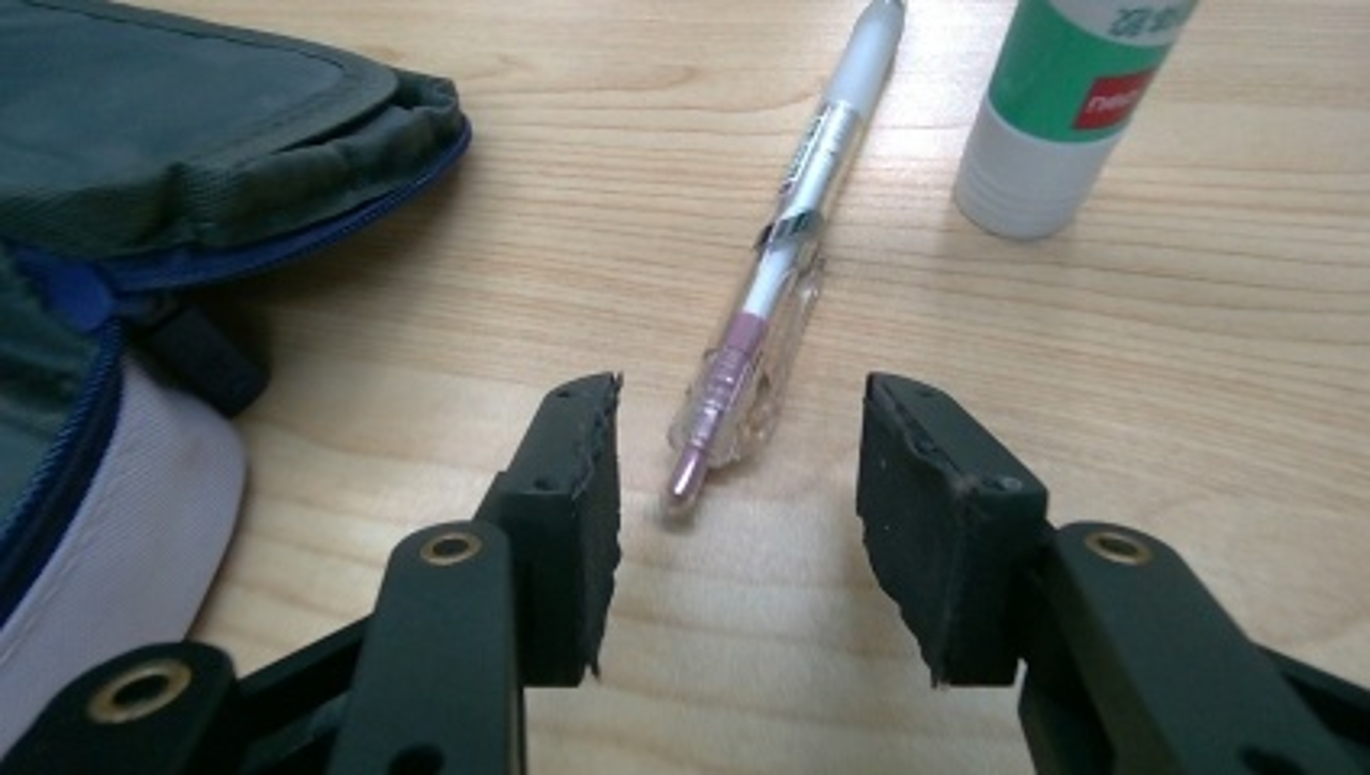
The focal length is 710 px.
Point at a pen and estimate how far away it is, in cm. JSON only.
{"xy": [725, 421], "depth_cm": 12.3}
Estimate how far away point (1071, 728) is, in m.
0.06
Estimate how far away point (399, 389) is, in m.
0.14
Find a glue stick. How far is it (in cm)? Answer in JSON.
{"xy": [1087, 46], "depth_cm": 10.7}
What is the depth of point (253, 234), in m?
0.11
